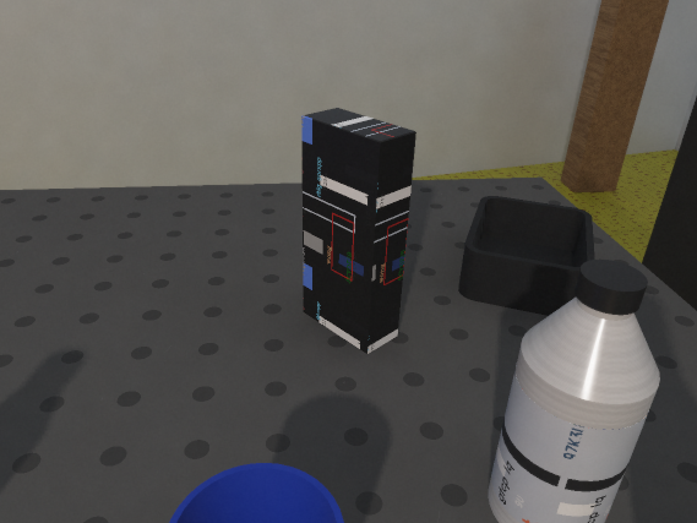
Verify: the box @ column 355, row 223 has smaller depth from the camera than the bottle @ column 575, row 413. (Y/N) N
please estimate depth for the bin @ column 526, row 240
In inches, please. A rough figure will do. about 26 in
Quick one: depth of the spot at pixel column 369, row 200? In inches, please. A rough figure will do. about 16 in
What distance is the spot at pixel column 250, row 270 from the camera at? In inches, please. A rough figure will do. about 23 in
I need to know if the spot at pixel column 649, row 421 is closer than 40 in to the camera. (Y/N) Y
